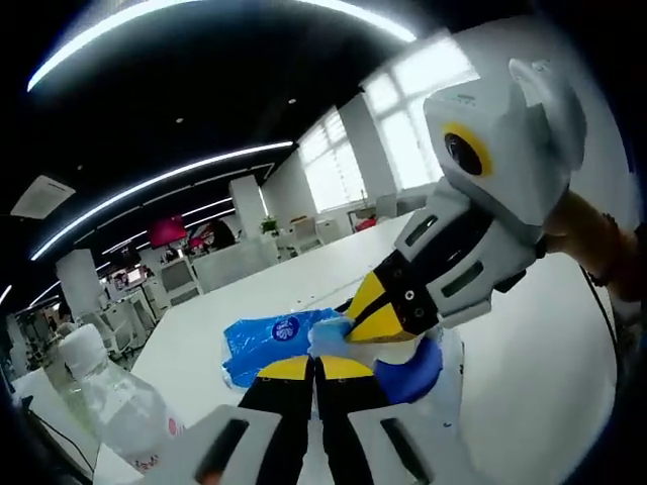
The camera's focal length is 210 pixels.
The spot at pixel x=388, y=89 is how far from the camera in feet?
7.1
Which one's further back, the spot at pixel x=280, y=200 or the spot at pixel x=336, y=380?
spot at pixel x=280, y=200
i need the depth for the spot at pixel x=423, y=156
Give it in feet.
7.4
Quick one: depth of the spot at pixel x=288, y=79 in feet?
7.1
